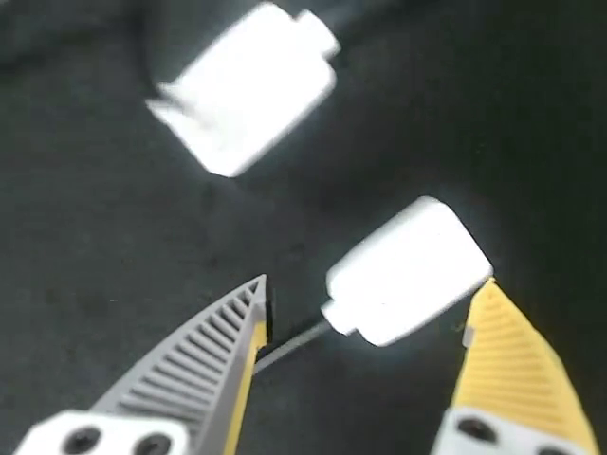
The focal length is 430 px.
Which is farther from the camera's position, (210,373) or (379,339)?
(379,339)

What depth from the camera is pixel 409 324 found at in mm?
156

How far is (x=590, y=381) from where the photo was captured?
6.80 inches

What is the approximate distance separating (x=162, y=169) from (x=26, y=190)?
0.161 feet

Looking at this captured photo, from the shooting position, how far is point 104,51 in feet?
0.47

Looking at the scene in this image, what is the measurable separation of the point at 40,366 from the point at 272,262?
9.9cm

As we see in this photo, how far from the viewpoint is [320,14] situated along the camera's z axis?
0.14m

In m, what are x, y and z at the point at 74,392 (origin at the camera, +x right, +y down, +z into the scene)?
(-0.085, 0.067, 0.169)

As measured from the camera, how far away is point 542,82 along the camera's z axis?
0.15m

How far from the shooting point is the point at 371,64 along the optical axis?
0.15 metres

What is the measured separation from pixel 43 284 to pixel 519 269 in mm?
178

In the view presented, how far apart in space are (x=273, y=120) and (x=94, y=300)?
9.7 centimetres

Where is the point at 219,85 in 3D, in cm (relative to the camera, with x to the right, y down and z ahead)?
(-2.2, -4.0, 12.8)

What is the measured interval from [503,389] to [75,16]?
0.530 feet

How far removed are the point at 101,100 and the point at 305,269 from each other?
0.305 ft

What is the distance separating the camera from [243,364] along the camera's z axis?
0.10 meters

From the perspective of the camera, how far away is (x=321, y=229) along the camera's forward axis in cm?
15.9

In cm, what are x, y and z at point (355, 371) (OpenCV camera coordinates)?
(2.4, 5.9, 17.0)

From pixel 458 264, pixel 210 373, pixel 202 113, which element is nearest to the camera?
pixel 210 373

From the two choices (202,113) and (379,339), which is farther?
(379,339)

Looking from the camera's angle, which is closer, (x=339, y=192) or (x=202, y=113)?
(x=202, y=113)

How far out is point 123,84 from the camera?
0.15 meters

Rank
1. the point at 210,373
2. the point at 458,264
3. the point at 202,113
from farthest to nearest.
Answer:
the point at 458,264 → the point at 202,113 → the point at 210,373
